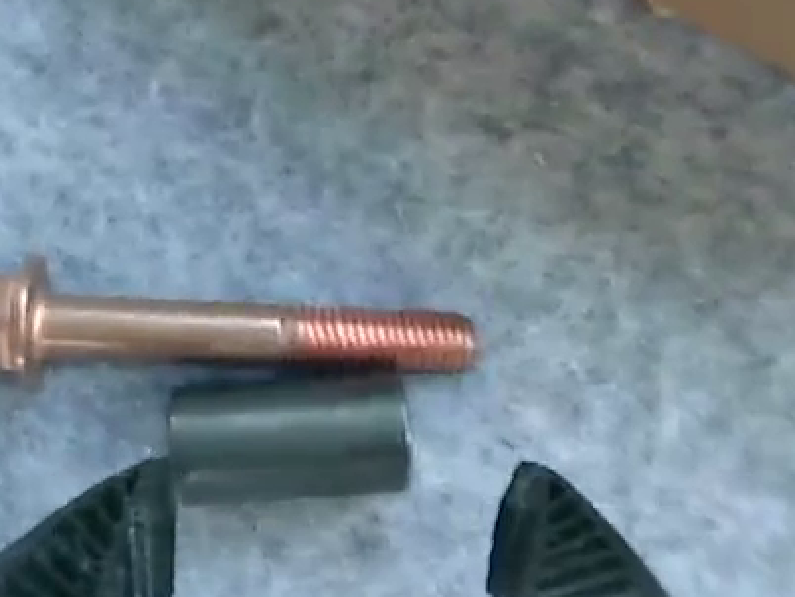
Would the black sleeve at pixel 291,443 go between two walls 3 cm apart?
yes
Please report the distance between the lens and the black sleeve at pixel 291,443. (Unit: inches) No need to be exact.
That's 5 in.
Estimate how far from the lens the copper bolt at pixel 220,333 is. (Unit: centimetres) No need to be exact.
14 cm.
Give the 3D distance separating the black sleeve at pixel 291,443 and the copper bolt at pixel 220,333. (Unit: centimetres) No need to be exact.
Somewhere around 2 cm.
